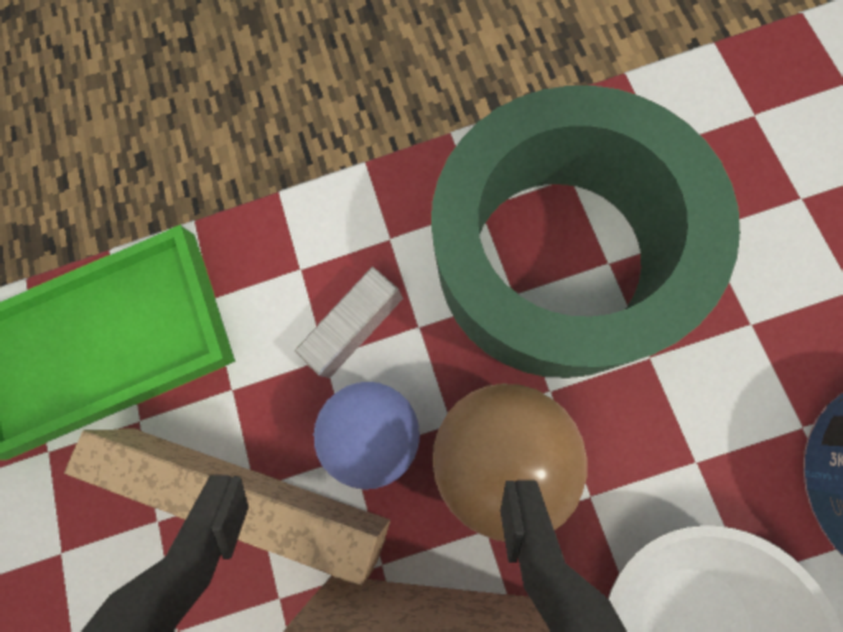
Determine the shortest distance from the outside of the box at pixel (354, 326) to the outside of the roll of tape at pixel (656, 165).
Approx. 19mm
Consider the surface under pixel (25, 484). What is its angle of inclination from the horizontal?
Approx. 0°
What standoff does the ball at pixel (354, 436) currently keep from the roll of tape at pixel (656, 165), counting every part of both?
Approx. 39mm
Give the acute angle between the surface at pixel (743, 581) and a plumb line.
Approx. 42°
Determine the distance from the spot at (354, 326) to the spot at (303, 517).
Approx. 78mm
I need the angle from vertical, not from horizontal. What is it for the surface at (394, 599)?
Approx. 0°
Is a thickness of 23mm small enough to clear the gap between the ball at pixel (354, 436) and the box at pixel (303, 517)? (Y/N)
N
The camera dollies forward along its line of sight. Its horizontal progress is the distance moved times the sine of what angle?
Approx. 13°
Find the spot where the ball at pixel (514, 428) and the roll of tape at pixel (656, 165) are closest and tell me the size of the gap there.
Approx. 9mm
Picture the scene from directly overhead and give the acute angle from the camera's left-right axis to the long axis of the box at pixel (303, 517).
Approx. 17°
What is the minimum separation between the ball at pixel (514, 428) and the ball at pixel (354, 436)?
Approx. 7mm
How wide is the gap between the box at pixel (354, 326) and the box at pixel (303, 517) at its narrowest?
Approx. 49mm
